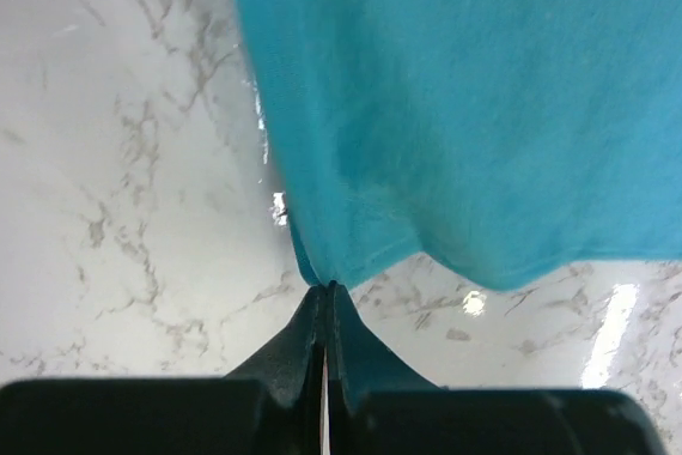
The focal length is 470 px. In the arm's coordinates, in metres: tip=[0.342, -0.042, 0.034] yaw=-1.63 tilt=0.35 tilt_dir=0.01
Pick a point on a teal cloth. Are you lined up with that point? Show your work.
Teal cloth: pixel (487, 109)
Going straight down, the gripper lands at: (327, 263)
Offset right in the picture ≈ 0.047 m
Offset up in the picture ≈ 0.054 m
Picture right, in the arm's axes = (cos(yaw), sin(yaw)) = (cos(-1.63), sin(-1.63)) = (-0.059, -0.998)
Picture up, in the arm's axes = (-sin(yaw), cos(yaw)) = (0.998, -0.059)
Move = offset right * picture right + offset up * picture up = 0.047 * (-0.059, -0.998) + 0.054 * (0.998, -0.059) = (0.051, -0.050) m
New position = tip + move = (0.342, -0.042) + (0.051, -0.050) = (0.393, -0.092) m
Distance to move = sqrt(0.051^2 + (-0.050)^2) = 0.071 m
Lined up (within 0.02 m)? 0.071 >= 0.02, so no
